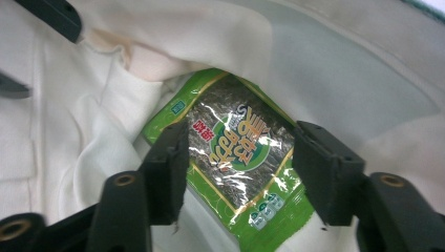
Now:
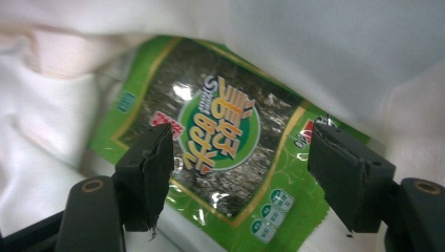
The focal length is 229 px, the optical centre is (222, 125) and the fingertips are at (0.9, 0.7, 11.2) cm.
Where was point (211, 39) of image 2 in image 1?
[250, 80]
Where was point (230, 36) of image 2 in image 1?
[263, 80]
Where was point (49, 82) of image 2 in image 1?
[135, 80]
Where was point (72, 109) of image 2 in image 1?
[144, 102]
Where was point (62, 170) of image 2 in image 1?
[124, 142]
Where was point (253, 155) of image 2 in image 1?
[261, 167]
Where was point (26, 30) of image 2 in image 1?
[127, 43]
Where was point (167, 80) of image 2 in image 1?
[211, 99]
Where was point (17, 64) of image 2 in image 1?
[115, 62]
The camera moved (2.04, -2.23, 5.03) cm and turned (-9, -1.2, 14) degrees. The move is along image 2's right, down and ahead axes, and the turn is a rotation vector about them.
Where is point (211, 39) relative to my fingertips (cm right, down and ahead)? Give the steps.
Match in image 1: (250, 80)
Lens distortion: small
Without the rotation = (250, 80) rotated by (9, 1.2, -14) degrees = (239, 35)
Shift in x = 239 - 211 = 28 px
Pixels from centre = 239 - 222 = 17 px
Depth = (focal length * move right - pixels from centre * move ahead) / shift = (229 * 2.04 - 17 * 5.03) / 28 = (467.16 - 85.51) / 28 = 381.65 / 28 = 13.6 cm
Right of the camera = (x - centre x) * depth / focal length = (211 - 222) * 13.6 / 229 = -0.7 cm
Down from the camera = (y - centre y) * depth / focal length = (39 - 125) * 13.6 / 229 = -5.1 cm
From the fingertips = (right, down, depth) - fingertips = (-0.7, -5.1, 13.6) - (0.9, 0.7, 11.2) = (-1.6, -5.8, 2.4) cm
Between the fingers? no
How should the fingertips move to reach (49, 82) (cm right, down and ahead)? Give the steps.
Match in image 1: (135, 80)
Lens distortion: small
Without the rotation = (135, 80) rotated by (9, 1.2, -14) degrees = (124, 65)
Shift in x = 124 - 49 = 75 px
Pixels from centre = 124 - 222 = -98 px
Depth = (focal length * move right - pixels from centre * move ahead) / shift = (229 * 2.04 - (-98) * 5.03) / 75 = (467.16 - (-492.94)) / 75 = 960.1 / 75 = 12.8 cm
Right of the camera = (x - centre x) * depth / focal length = (49 - 222) * 12.8 / 229 = -9.7 cm
Down from the camera = (y - centre y) * depth / focal length = (82 - 125) * 12.8 / 229 = -2.4 cm
From the fingertips = (right, down, depth) - fingertips = (-9.7, -2.4, 12.8) - (0.9, 0.7, 11.2) = (-10.6, -3.1, 1.6) cm
Between the fingers? no
